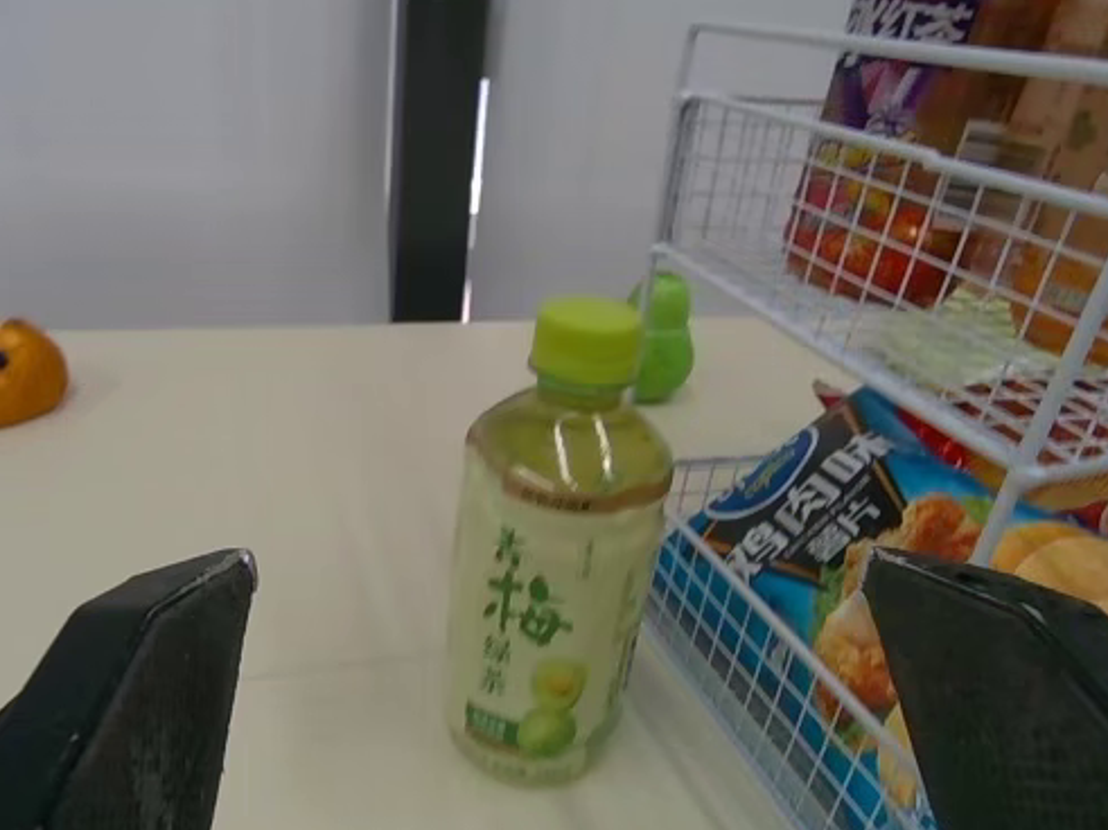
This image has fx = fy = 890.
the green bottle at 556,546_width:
0.062 metres.
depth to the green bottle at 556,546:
0.250 metres.
